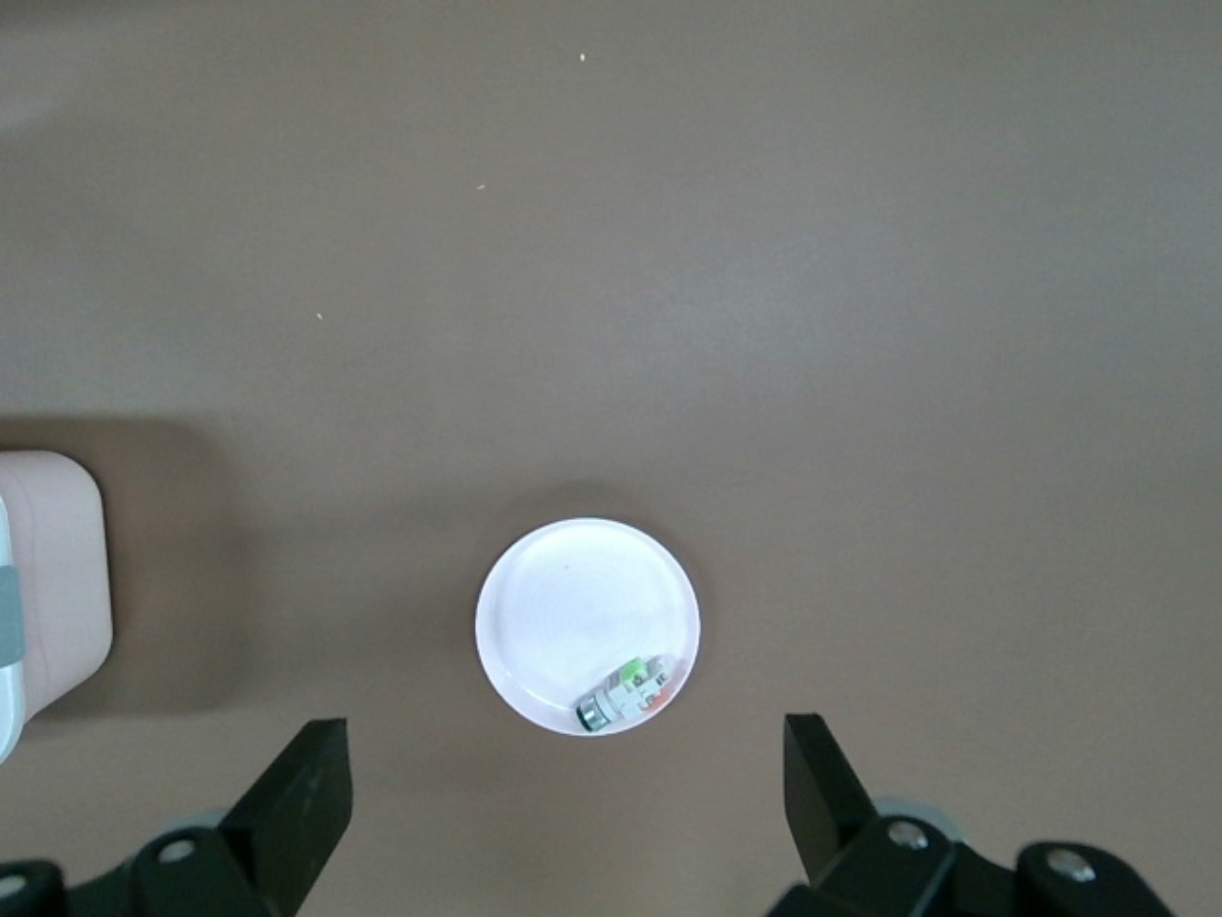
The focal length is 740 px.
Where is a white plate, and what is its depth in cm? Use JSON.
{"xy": [587, 597], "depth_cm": 61.8}
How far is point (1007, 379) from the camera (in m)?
0.604
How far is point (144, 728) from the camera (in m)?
0.633
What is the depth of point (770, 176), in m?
0.588
